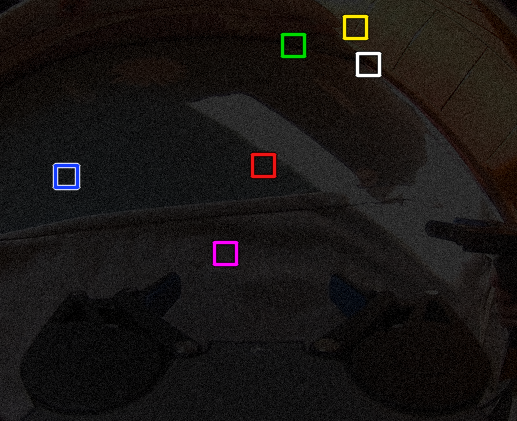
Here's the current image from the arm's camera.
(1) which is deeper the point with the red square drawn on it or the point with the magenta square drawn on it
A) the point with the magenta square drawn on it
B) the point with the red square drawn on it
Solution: B
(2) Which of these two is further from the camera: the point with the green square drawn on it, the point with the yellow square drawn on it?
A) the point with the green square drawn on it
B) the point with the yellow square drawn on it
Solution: B
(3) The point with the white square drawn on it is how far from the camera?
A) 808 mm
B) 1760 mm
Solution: A
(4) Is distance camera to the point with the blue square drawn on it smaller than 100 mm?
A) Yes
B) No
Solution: B
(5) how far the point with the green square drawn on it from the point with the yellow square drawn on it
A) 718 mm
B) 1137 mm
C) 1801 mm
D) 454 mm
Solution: D
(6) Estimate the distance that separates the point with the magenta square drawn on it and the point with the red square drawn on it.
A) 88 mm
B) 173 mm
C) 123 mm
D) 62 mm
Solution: C
